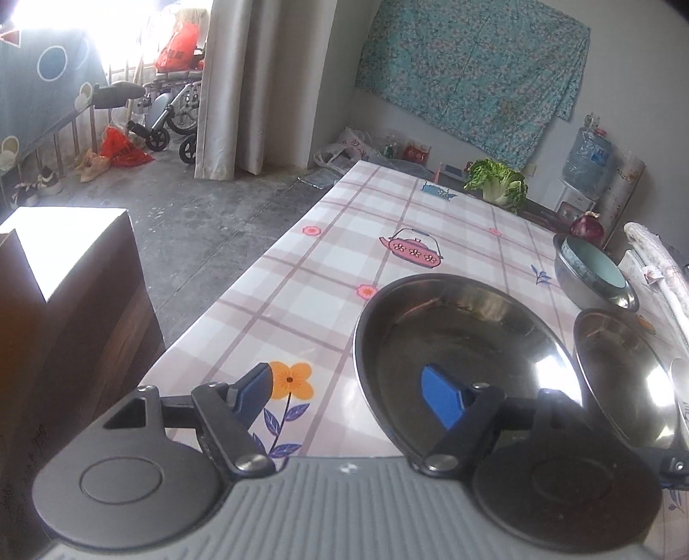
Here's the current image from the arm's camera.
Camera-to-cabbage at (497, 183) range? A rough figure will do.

64cm

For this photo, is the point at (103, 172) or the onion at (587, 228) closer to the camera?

The onion at (587, 228)

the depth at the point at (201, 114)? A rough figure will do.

118cm

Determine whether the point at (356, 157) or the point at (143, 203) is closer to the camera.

The point at (143, 203)

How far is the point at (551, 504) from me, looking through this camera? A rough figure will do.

4cm

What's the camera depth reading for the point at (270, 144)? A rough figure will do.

161cm

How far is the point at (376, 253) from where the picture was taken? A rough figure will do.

34cm

